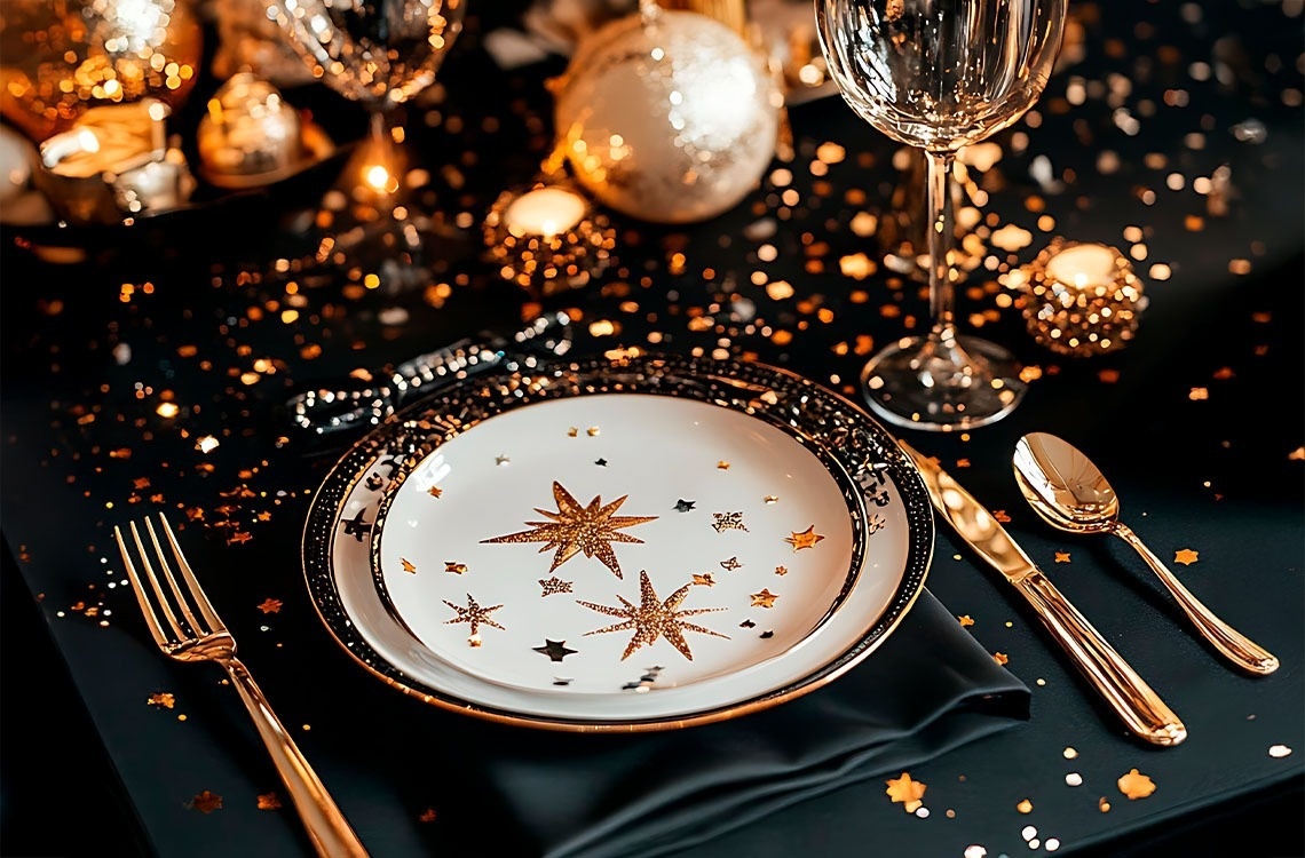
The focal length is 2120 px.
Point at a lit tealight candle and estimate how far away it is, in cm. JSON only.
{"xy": [1080, 298], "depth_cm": 103.8}
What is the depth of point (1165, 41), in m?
1.377
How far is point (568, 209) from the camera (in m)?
1.145
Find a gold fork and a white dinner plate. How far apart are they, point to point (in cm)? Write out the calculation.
Gold fork: at (223, 653), depth ≈ 88.1 cm
White dinner plate: at (616, 542), depth ≈ 92.2 cm
Offset across the image ≈ 16.8 cm
Depth offset = 92.2 − 88.1 = 4.1 cm
Total distance = √(offset across the image² + depth offset²) = √(16.8² + 4.1²) = 17.3 cm
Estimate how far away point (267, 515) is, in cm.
97.8
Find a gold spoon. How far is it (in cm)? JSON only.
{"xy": [1100, 513], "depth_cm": 92.9}
